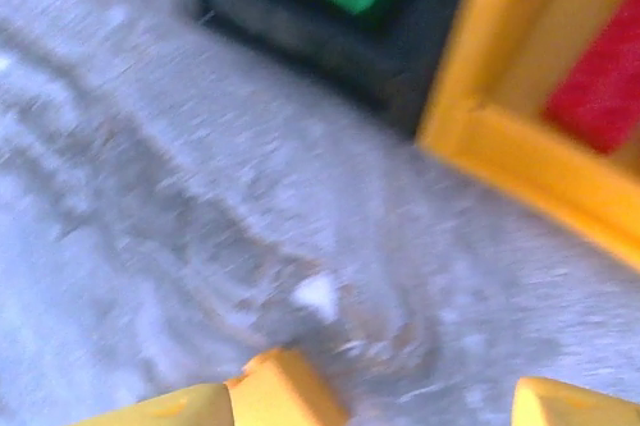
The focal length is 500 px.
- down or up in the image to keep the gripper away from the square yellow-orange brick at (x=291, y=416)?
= up
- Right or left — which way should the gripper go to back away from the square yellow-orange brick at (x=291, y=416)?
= right
